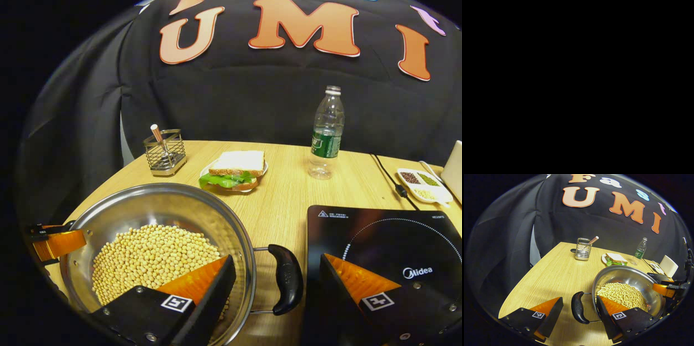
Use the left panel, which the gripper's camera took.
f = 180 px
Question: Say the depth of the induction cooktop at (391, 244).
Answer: The camera is 130 mm from the induction cooktop at (391, 244).

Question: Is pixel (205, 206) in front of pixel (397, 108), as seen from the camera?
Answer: Yes.

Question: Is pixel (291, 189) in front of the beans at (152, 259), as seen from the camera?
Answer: No.

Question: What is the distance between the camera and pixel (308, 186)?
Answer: 354 mm, roughly.

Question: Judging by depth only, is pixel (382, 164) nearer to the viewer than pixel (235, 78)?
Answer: Yes.

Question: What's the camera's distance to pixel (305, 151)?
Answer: The depth is 518 mm.

